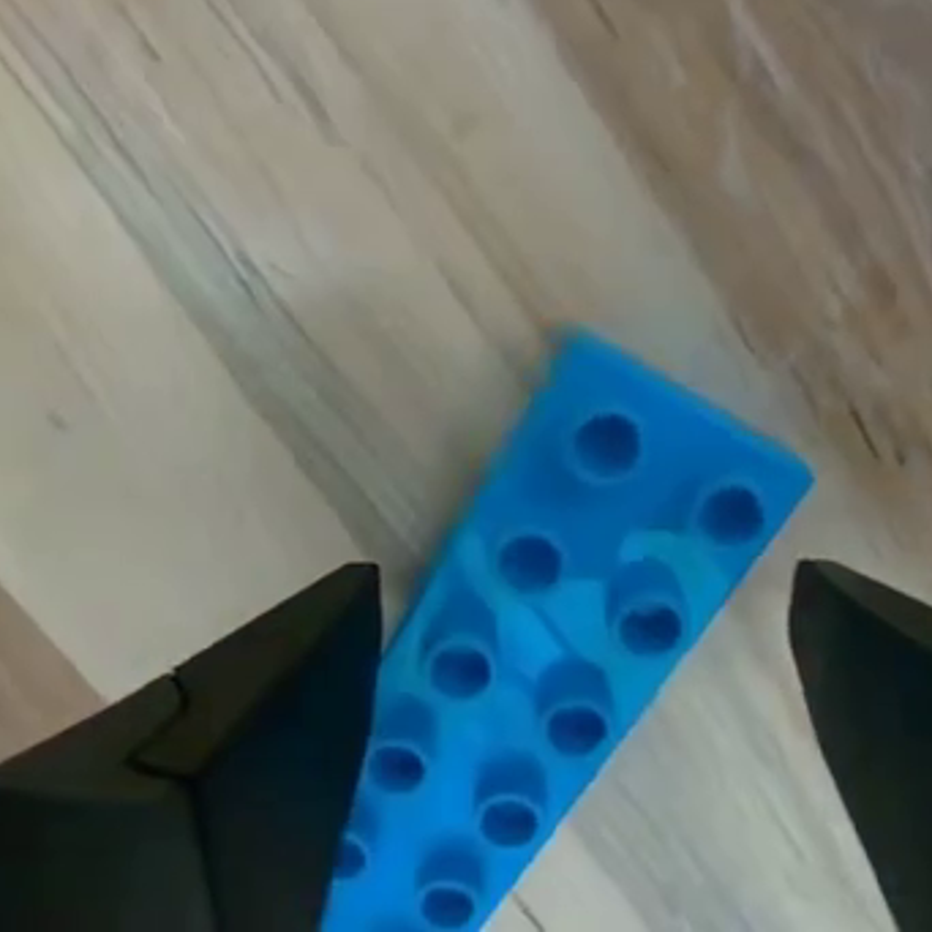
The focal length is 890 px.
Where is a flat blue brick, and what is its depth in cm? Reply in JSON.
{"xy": [568, 674], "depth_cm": 10.6}
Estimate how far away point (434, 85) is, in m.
0.094
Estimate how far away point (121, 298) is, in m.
0.101
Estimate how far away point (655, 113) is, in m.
0.095
